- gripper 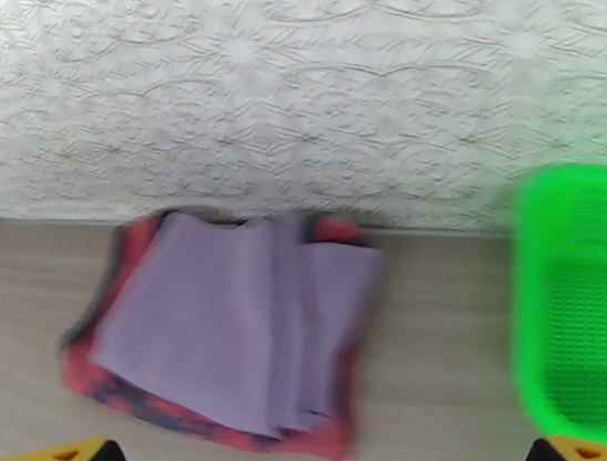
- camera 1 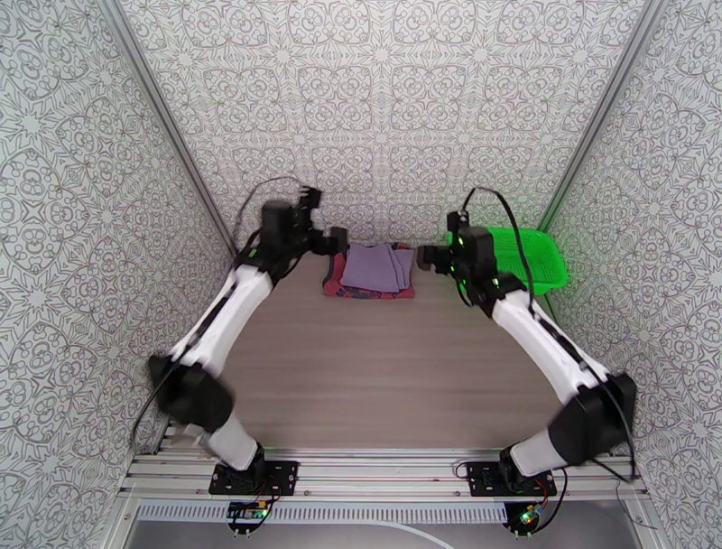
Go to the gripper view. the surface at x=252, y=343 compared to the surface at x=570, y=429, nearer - The surface at x=570, y=429.
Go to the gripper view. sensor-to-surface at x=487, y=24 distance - 317 millimetres.
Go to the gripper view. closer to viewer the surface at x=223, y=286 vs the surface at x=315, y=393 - The surface at x=315, y=393.
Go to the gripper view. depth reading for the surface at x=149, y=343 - 400 millimetres.
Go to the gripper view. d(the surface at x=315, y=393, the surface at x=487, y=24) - 320 millimetres.
